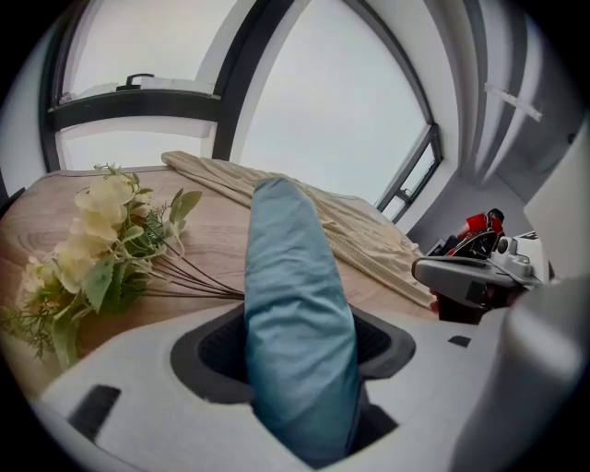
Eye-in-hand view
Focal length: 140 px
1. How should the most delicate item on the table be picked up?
The flowers should be lifted gently by their stems so that the petals are not crushed.
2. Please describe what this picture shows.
A wide-angle view shows a blue fabric-covered object at the gripper, with pale yellow flowers and a beige cloth on a wooden-looking table beside large windows.
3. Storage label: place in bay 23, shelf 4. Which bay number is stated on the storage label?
Bay 23.
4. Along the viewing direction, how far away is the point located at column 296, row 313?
0.068 m.
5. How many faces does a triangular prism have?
Five faces.
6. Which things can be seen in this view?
Pale yellow flowers with green leaves, a blue fabric-covered object, a beige cloth, a table, windows and some equipment are visible.
